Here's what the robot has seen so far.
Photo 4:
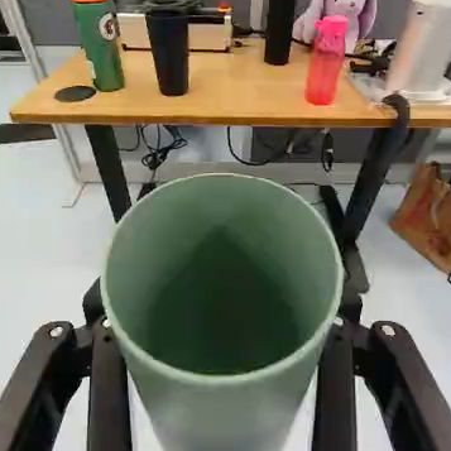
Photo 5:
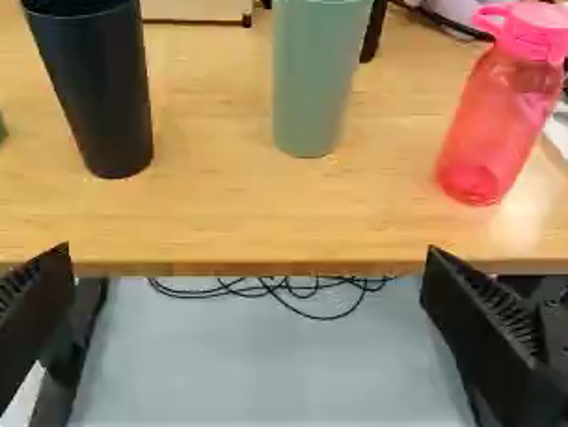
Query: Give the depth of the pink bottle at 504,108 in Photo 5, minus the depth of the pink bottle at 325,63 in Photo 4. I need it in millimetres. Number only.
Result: -289
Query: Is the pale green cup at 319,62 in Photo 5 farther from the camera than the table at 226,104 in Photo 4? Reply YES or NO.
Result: NO.
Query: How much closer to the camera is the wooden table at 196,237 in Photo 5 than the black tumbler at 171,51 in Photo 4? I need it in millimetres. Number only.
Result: 268
